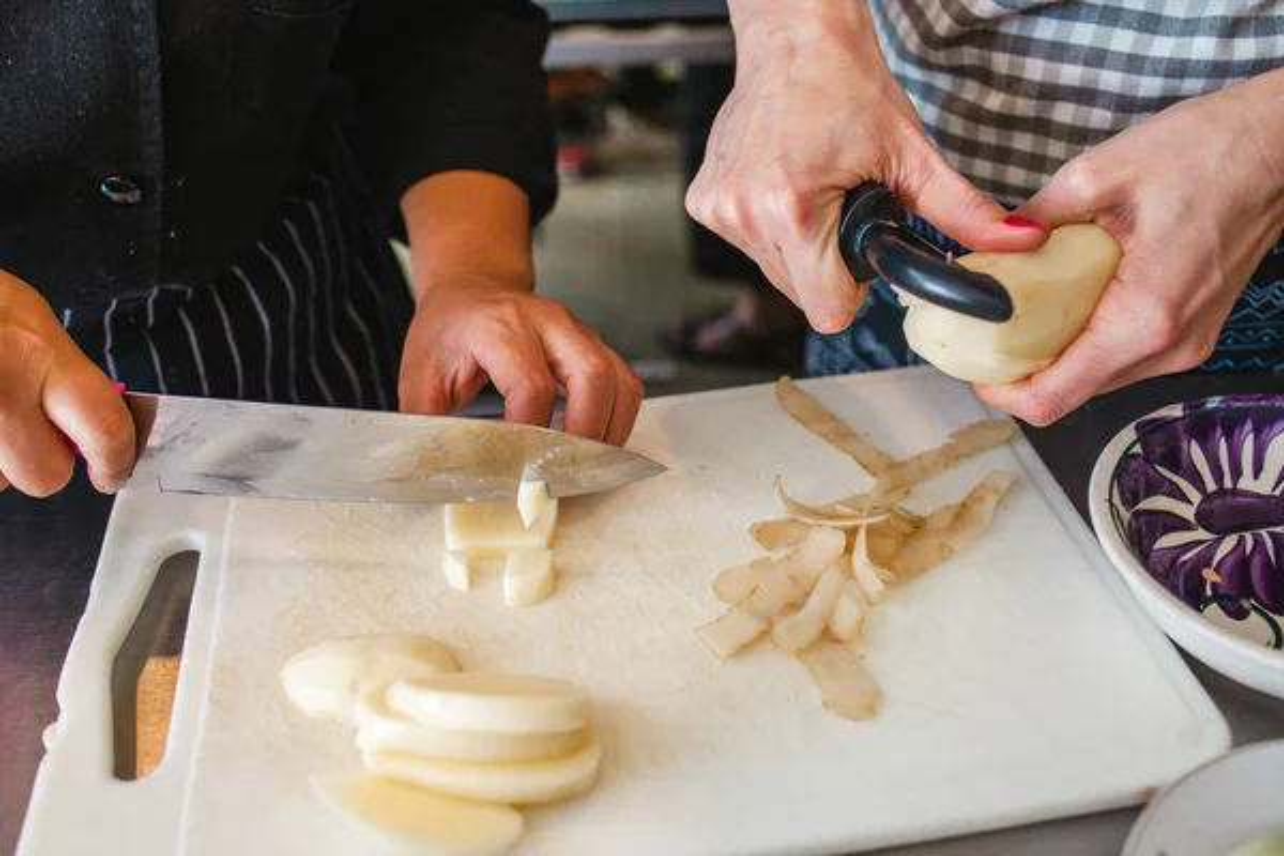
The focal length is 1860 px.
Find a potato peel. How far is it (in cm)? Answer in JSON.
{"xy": [946, 454], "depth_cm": 77.5}
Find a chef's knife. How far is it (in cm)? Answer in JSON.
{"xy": [360, 452], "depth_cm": 72.9}
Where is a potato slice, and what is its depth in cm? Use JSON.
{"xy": [497, 775], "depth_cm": 62.4}
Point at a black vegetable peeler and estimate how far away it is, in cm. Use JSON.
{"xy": [912, 257], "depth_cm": 63.0}
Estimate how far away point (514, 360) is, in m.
0.75
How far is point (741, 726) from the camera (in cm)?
66.8
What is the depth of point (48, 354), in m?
0.66
